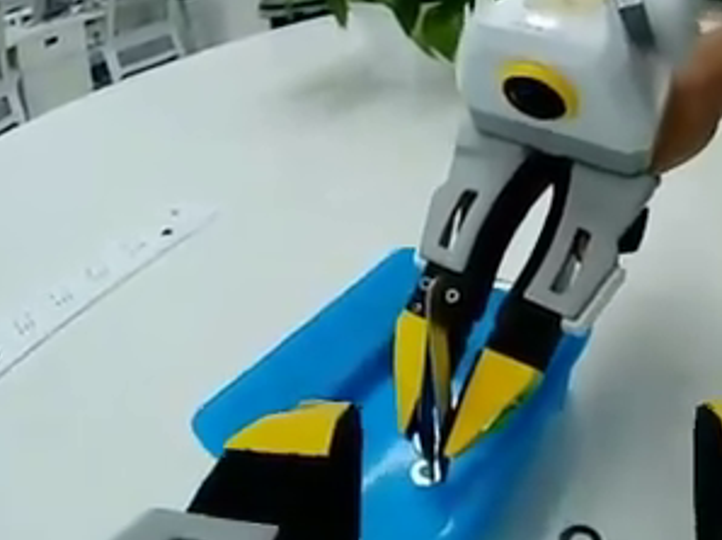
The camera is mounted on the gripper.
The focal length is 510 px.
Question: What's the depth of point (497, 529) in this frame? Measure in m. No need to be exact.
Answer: 0.21

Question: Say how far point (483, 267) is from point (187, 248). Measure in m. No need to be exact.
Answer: 0.30

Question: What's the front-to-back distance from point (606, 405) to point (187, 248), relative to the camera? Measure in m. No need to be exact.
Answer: 0.17

